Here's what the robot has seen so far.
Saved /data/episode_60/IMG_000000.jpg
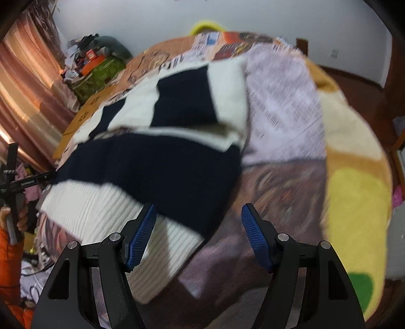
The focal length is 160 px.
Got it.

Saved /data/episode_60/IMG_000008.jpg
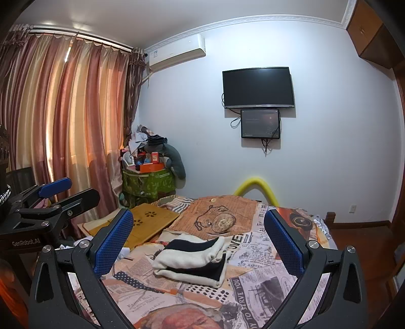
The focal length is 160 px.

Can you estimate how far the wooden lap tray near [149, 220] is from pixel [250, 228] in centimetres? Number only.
59.1
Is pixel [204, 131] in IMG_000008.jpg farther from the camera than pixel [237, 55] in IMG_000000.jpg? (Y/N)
Y
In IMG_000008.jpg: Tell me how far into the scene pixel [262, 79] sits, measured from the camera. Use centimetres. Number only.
129.9
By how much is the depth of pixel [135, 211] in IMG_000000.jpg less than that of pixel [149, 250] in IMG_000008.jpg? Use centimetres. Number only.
41.1
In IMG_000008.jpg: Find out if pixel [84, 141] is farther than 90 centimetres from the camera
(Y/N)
Y
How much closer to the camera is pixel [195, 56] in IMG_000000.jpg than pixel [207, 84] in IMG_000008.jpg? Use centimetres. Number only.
128.5
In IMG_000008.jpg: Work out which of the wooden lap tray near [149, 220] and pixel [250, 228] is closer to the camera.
pixel [250, 228]
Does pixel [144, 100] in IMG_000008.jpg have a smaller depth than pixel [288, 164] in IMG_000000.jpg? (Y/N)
N
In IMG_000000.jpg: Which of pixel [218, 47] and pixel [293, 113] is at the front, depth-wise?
pixel [293, 113]
